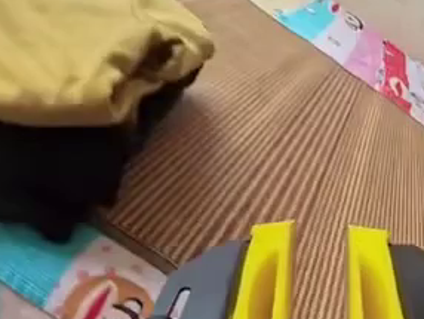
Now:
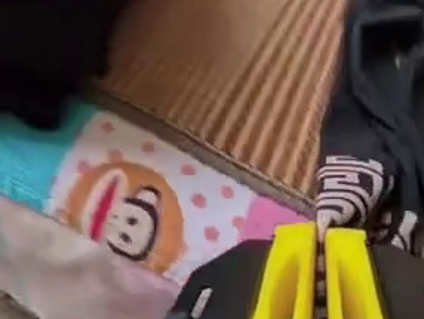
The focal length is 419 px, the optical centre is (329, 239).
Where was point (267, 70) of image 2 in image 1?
[238, 218]
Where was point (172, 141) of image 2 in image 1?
[157, 266]
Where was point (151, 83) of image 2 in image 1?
[145, 219]
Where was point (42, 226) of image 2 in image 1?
out of view
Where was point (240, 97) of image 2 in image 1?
[215, 237]
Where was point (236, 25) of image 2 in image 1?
[214, 180]
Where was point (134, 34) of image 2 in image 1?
[132, 178]
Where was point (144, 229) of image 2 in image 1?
out of view
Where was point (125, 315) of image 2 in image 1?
out of view
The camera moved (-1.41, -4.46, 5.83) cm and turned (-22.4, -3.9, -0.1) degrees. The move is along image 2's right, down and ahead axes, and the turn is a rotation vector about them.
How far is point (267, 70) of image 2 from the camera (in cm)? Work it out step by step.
In image 1: (238, 218)
Lens distortion: too large to triangulate
Depth by eye ≈ 37.0 cm
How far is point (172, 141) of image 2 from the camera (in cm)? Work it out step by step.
In image 1: (157, 266)
Lens distortion: too large to triangulate
Depth by eye ≈ 29.1 cm
